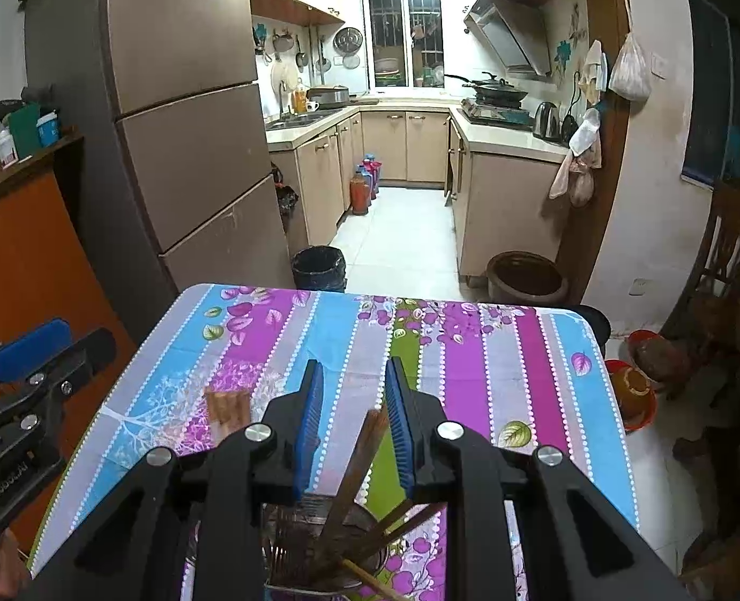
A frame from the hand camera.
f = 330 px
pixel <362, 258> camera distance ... 2.052 m
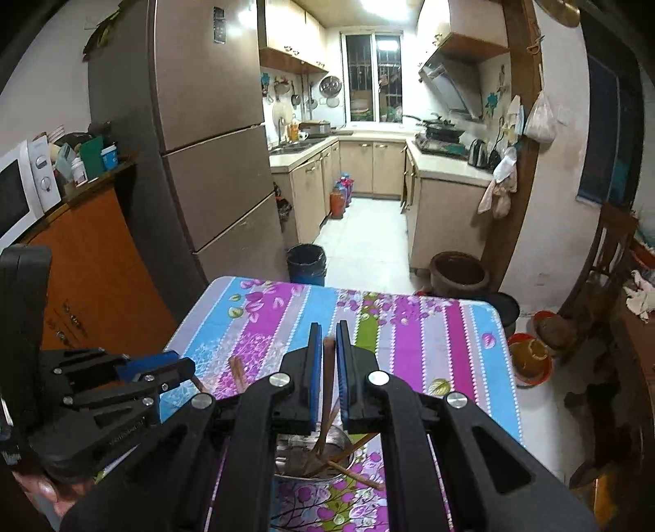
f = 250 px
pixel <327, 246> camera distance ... 2.192 m
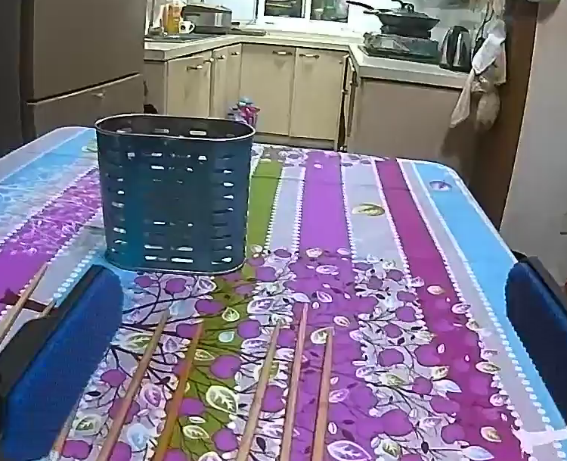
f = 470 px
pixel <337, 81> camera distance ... 3.131 m
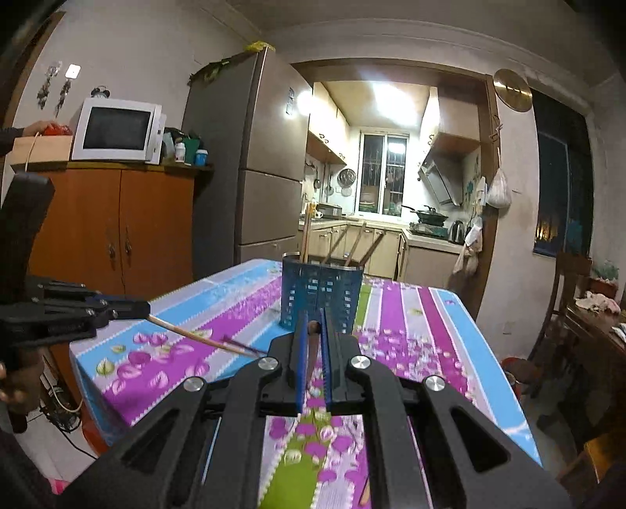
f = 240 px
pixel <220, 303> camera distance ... 0.536 m
